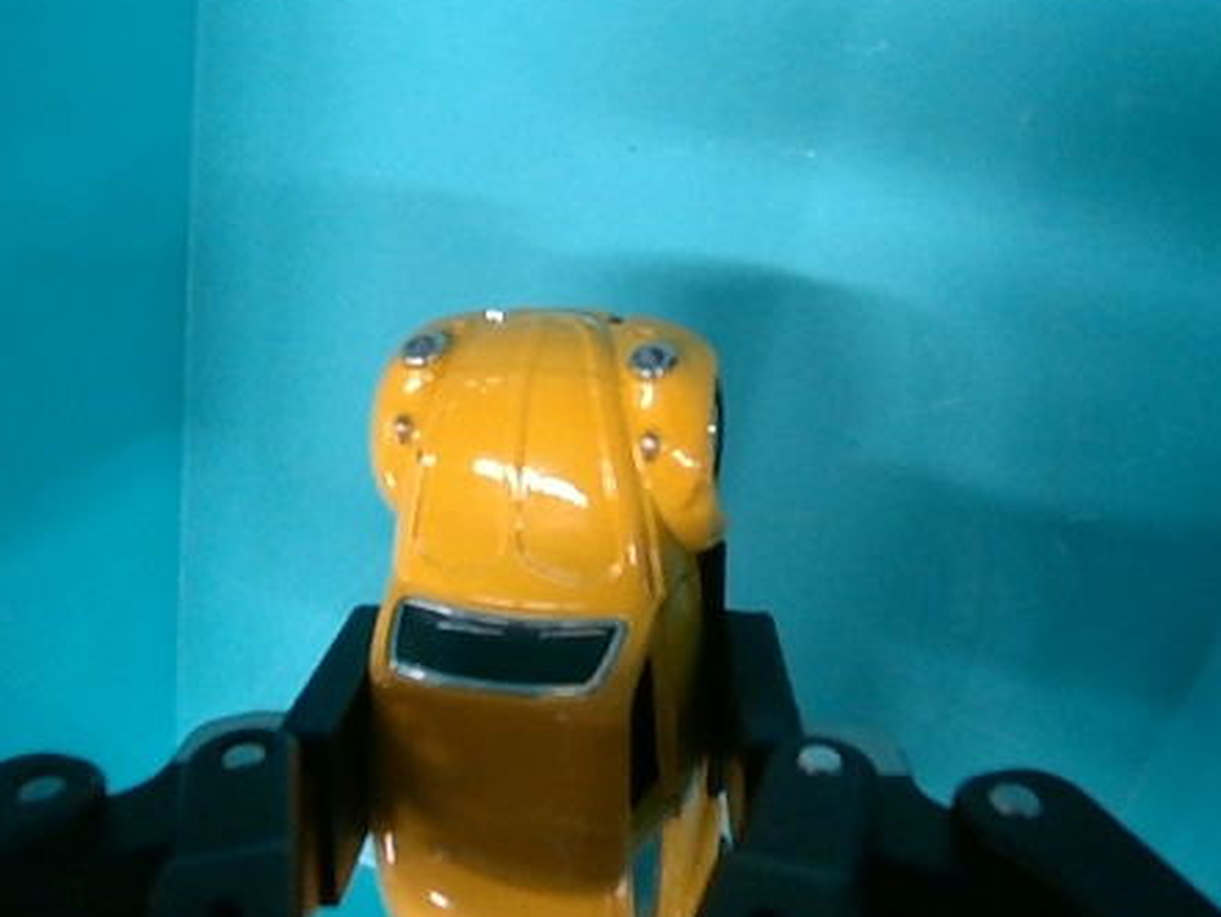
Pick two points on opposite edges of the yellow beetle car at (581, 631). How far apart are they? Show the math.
Physical size ≈ 4.0 cm
Edges: (377, 631), (700, 631)
Apparent size = 700 - 377 = 323 px
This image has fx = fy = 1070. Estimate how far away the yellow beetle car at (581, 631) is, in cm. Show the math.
Distance = focal length * physical size / apparent size = 1070 * 4.0 / 323 = 13.3 cm
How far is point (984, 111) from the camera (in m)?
0.179
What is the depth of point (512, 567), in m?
0.129
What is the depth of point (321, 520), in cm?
24.5
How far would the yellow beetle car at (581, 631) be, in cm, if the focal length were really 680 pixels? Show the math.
Distance = focal length * physical size / apparent size = 680 * 4.0 / 323 = 8.4 cm
